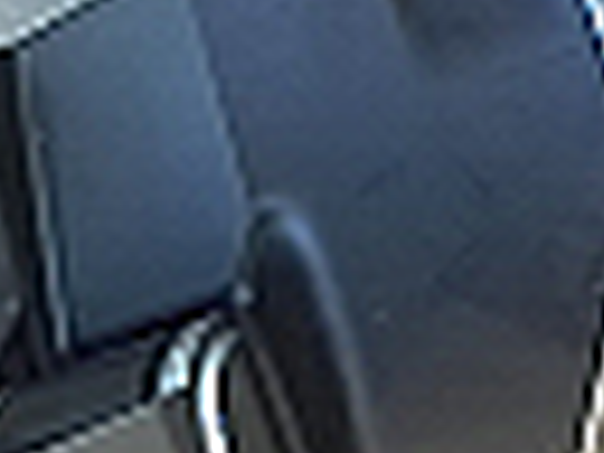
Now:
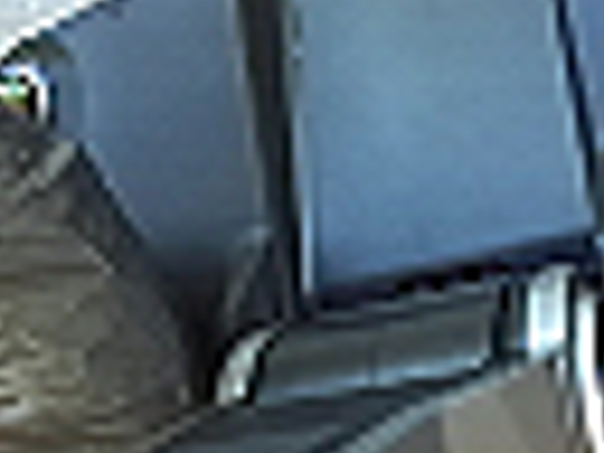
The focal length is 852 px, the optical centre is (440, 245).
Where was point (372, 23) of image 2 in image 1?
[92, 111]
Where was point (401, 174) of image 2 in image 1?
[126, 240]
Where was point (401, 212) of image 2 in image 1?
[129, 272]
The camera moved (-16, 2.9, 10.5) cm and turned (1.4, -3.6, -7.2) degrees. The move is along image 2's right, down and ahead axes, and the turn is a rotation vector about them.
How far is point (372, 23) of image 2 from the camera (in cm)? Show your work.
Same point in image 1: (92, 111)
Lens distortion: small
With the camera's turn undone = (92, 111) rotated by (-1.4, 3.6, 7.2) degrees = (172, 97)
Shift in x = 172 - 372 = -200 px
Pixels from centre = 172 - 440 = -268 px
Depth = (focal length * move right - pixels from centre * move ahead) / shift = (852 * (-16) - (-268) * 10.5) / (-200) = (-13632 - (-2814)) / (-200) = -10818 / (-200) = 54.1 cm
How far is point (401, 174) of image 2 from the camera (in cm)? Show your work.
Same point in image 1: (126, 240)
Lens distortion: small
With the camera's turn undone = (126, 240) rotated by (-1.4, 3.6, 7.2) degrees = (187, 225)
Shift in x = 187 - 401 = -214 px
Pixels from centre = 187 - 440 = -253 px
Depth = (focal length * move right - pixels from centre * move ahead) / shift = (852 * (-16) - (-253) * 10.5) / (-214) = (-13632 - (-2656.5)) / (-214) = -10975.5 / (-214) = 51.3 cm
